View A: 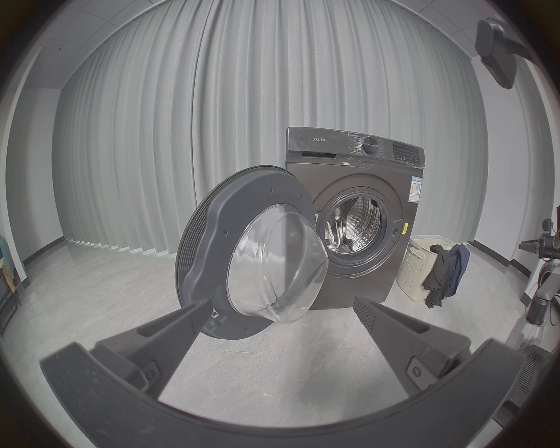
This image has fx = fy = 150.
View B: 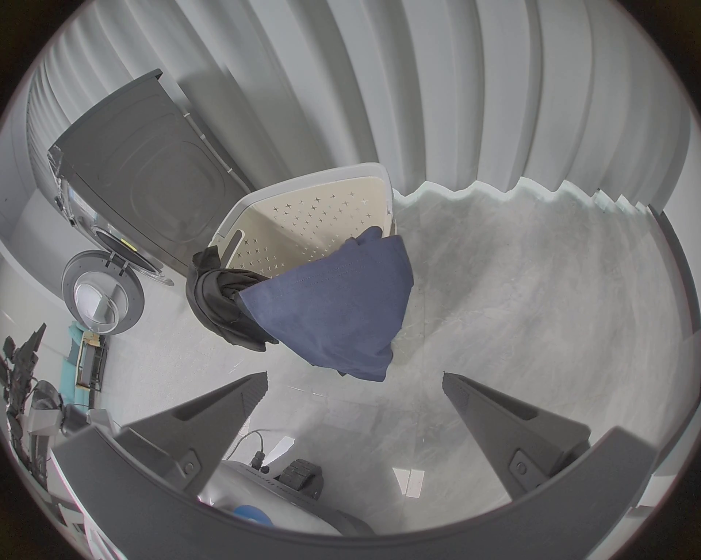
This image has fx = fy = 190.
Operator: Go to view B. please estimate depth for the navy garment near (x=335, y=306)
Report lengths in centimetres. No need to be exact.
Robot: 18 centimeters
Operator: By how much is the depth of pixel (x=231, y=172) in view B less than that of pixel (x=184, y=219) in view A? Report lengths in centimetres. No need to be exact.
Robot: 50 centimeters
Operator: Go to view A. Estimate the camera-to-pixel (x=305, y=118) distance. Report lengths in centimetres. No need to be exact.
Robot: 86 centimeters
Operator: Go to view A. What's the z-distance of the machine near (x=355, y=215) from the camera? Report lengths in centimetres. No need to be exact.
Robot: 82 centimeters
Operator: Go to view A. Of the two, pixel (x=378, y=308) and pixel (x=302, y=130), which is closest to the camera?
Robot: pixel (x=378, y=308)
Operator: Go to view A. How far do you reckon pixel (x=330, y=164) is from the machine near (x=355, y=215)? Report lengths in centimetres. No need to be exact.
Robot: 45 centimeters
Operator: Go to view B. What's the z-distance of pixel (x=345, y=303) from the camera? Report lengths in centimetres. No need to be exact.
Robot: 18 centimeters
